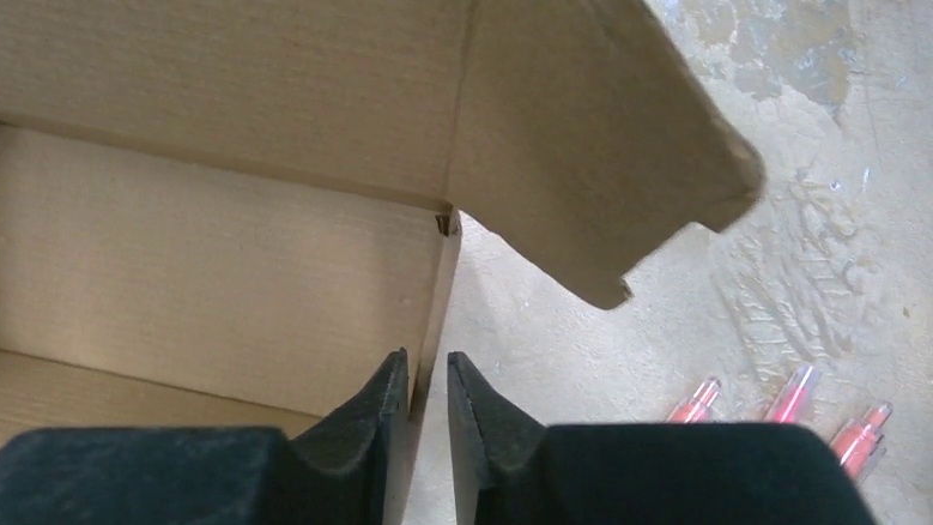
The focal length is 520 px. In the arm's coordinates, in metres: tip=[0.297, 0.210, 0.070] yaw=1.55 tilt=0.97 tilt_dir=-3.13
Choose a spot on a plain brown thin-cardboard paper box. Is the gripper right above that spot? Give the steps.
Plain brown thin-cardboard paper box: pixel (169, 279)
Where the gripper would land: (435, 345)
Offset right in the picture ~ -0.093 m
Offset up in the picture ~ 0.022 m
Picture right, in the arm's axes = (cos(yaw), sin(yaw)) = (cos(1.55), sin(1.55)) = (0.021, 1.000)
Picture up, in the arm's axes = (-sin(yaw), cos(yaw)) = (-1.000, 0.021)
Move = offset right * picture right + offset up * picture up = -0.093 * (0.021, 1.000) + 0.022 * (-1.000, 0.021) = (-0.024, -0.093) m
Goal = tip + move = (0.297, 0.210) + (-0.024, -0.093) = (0.273, 0.117) m
Length of the move = sqrt((-0.024)**2 + (-0.093)**2) = 0.096 m
Lined up (within 0.02 m)? 0.096 >= 0.02, so no
